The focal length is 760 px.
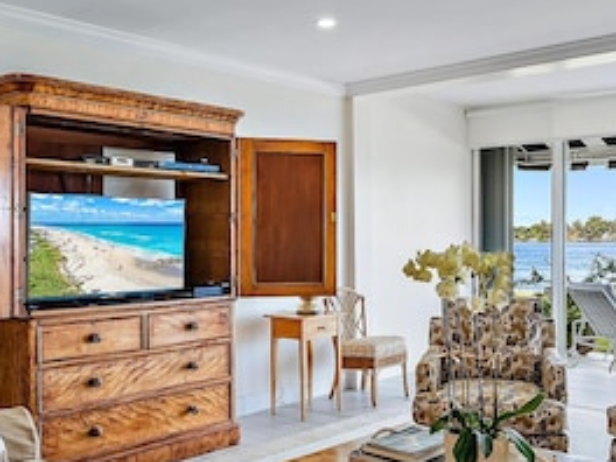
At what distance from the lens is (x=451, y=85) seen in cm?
561

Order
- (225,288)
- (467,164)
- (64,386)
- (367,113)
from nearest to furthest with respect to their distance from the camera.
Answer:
(64,386) < (225,288) < (367,113) < (467,164)

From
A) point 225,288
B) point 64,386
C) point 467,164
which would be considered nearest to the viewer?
point 64,386

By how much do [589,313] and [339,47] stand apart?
11.2 ft

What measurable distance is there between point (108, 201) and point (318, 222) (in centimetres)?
145

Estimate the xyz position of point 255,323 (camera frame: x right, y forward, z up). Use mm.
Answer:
(-358, 5586, -668)

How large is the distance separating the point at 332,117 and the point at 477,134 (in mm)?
1905

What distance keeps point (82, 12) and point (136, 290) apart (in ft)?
5.02

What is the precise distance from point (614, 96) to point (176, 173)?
4.03 meters

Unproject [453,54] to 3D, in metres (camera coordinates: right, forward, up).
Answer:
(1.00, 5.14, 1.20)

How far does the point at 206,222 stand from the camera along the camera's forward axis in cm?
491

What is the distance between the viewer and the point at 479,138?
7.35 metres

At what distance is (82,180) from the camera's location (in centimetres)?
454

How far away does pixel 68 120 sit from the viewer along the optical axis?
4097mm

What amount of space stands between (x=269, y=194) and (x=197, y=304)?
1.02 metres

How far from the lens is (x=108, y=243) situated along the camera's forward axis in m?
4.29

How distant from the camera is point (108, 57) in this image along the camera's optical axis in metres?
4.77

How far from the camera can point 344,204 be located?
6.13 meters

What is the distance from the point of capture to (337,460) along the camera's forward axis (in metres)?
2.86

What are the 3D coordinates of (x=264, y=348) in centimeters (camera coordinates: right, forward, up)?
(-30, 565, -86)

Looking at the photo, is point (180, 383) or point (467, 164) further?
point (467, 164)

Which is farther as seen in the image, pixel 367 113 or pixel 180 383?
pixel 367 113
